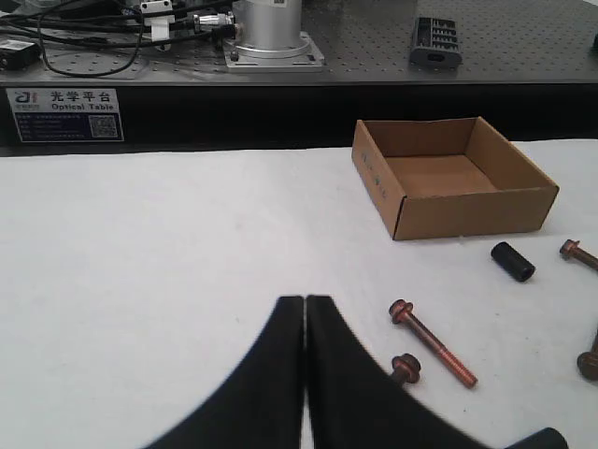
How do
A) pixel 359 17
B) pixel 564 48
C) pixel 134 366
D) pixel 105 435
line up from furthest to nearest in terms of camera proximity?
1. pixel 359 17
2. pixel 564 48
3. pixel 134 366
4. pixel 105 435

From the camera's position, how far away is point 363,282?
378mm

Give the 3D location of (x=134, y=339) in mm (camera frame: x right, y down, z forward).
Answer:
(-114, 93, 321)

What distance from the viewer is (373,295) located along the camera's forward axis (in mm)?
367

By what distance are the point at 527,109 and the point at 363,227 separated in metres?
0.366

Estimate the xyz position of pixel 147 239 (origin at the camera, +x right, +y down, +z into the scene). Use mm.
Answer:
(-134, 31, 405)

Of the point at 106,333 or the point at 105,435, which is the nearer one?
the point at 105,435

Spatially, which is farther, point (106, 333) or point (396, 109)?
point (396, 109)

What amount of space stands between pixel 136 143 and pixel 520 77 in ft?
1.707

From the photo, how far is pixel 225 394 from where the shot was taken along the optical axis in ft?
0.243

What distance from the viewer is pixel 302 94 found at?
0.580 m

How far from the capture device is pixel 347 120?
2.003 ft

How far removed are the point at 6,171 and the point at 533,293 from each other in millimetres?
512

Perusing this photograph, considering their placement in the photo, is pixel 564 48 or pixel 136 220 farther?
pixel 564 48

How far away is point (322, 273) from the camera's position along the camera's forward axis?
0.383 metres

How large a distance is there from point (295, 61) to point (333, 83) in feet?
0.215

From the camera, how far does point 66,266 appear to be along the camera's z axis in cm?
37.4

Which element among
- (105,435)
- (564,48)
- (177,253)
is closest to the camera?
(105,435)

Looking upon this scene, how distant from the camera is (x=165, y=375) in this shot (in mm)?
300

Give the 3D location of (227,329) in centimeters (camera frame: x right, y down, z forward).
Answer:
(-5.2, 9.0, 33.2)

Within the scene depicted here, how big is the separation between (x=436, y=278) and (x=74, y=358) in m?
0.278

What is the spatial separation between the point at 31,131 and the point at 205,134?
204 mm

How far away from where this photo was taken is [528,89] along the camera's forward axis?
24.78 inches
